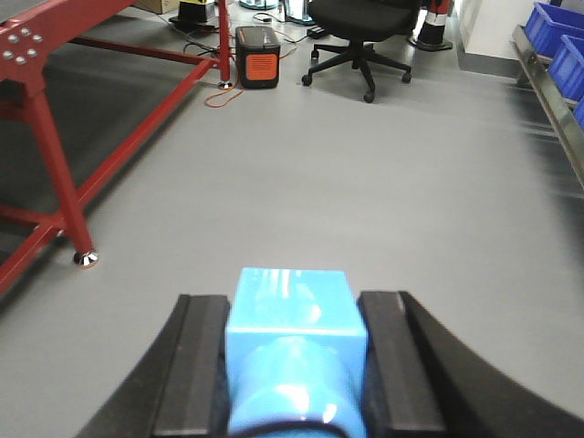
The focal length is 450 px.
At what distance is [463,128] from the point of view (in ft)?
7.842

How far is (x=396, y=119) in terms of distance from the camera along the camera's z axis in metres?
2.420

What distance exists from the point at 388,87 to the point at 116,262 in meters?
1.865

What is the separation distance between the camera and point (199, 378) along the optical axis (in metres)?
0.087

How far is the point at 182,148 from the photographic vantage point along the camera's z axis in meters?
2.081

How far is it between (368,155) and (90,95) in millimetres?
1465

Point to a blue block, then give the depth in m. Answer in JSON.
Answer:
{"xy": [292, 306], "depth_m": 0.103}

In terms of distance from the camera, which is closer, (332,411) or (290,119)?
(332,411)

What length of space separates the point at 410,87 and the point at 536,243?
1302 mm

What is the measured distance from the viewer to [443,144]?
2.251m

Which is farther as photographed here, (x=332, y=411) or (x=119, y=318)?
(x=119, y=318)

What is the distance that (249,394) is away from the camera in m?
0.086

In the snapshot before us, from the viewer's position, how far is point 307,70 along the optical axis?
280.4 centimetres

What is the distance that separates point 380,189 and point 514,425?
1917mm

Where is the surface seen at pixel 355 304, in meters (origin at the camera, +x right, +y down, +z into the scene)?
(0.015, 0.024, 0.109)

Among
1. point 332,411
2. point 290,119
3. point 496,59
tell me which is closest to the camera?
point 332,411

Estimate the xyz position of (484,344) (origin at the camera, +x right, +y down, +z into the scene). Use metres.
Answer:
(0.588, 0.422, 1.396)

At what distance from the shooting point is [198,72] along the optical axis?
2.363 m
